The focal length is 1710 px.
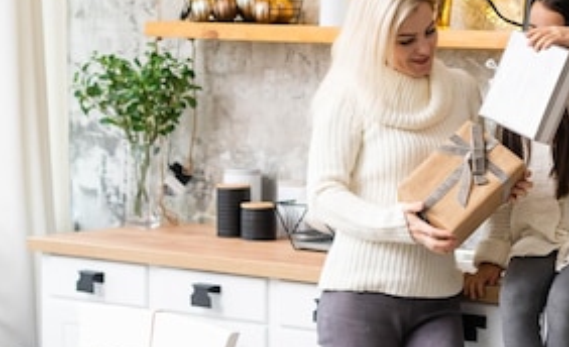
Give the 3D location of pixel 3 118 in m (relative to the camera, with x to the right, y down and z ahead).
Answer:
(-0.87, -0.17, 5.30)

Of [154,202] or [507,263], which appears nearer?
[507,263]

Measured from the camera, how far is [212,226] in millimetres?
5029

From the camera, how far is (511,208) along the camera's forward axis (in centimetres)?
389

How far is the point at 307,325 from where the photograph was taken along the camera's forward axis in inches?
165

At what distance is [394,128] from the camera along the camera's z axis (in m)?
3.74

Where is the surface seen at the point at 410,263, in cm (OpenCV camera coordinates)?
(27, 20, 371)

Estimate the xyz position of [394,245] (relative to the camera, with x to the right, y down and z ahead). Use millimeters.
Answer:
(239, 156, 3710)

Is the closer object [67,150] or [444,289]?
[444,289]

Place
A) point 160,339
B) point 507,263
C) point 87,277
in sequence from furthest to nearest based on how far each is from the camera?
point 87,277, point 507,263, point 160,339

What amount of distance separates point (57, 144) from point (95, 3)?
0.48 metres

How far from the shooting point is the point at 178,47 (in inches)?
205

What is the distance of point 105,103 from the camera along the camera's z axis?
16.4 feet

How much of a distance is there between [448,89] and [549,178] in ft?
1.03

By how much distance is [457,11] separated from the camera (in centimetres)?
453

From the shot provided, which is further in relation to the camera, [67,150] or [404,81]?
[67,150]

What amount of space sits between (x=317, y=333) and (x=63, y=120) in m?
1.83

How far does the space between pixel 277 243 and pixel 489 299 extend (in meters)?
0.89

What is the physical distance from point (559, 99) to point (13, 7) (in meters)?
2.23

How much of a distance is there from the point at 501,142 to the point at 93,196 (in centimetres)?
190

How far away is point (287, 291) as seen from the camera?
4.23 meters

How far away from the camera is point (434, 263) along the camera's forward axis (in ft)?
12.2

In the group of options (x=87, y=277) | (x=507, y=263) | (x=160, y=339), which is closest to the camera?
(x=160, y=339)
